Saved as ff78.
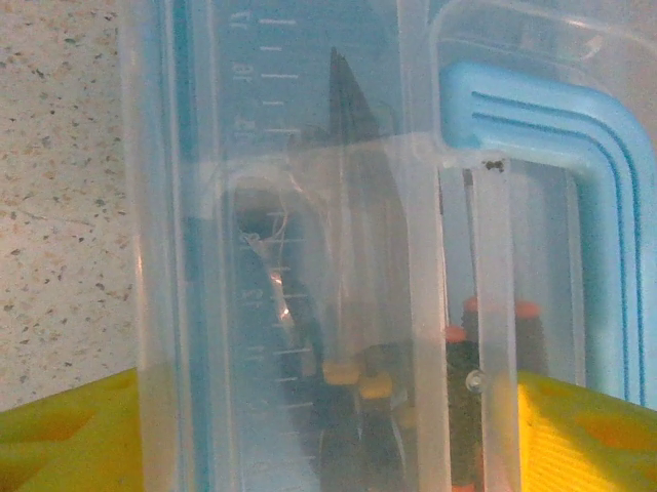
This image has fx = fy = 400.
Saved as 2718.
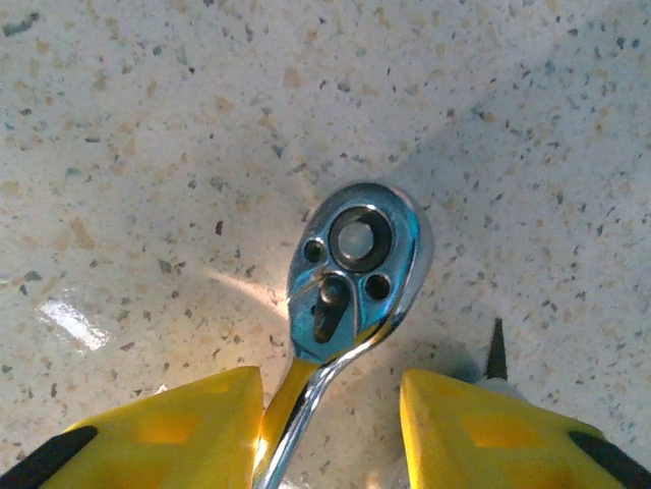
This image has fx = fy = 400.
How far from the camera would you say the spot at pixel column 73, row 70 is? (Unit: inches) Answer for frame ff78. Estimated at 6.9 inches.
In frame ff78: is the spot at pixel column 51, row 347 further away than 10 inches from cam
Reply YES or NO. NO
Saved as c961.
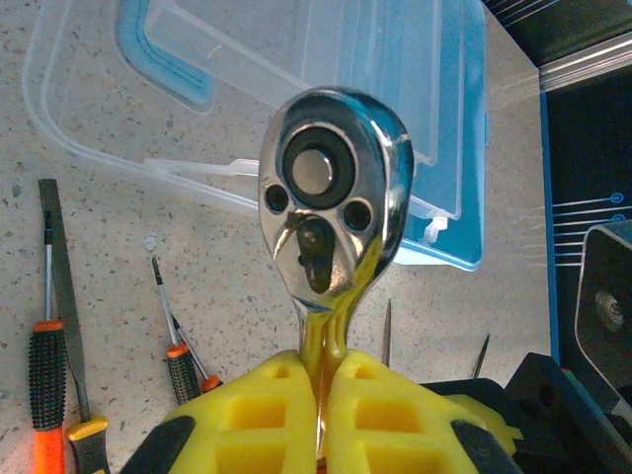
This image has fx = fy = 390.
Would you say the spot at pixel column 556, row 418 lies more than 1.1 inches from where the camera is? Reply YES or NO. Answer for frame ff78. YES
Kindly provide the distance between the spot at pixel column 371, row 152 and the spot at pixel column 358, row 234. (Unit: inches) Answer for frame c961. About 0.6 inches apart.
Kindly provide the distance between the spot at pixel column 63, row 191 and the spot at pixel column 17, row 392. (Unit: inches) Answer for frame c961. 3.7 inches
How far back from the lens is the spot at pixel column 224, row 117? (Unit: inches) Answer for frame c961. The depth is 9.8 inches.
